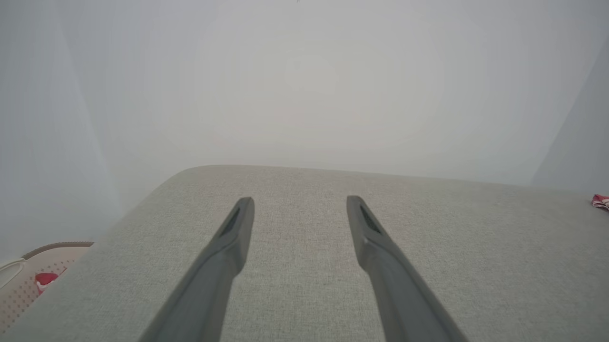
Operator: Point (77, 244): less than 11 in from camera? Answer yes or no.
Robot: no
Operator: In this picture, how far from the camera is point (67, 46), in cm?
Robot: 53.6
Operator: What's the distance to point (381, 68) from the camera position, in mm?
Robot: 550
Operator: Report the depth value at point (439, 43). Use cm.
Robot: 51.9
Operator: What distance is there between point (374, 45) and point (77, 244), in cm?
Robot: 89.1
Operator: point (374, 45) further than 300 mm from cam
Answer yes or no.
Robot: yes
